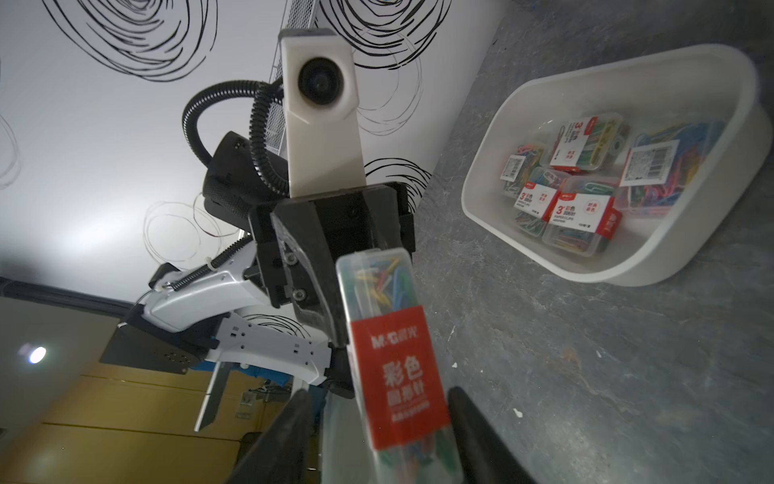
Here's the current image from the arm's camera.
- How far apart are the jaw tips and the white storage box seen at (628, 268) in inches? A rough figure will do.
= 7
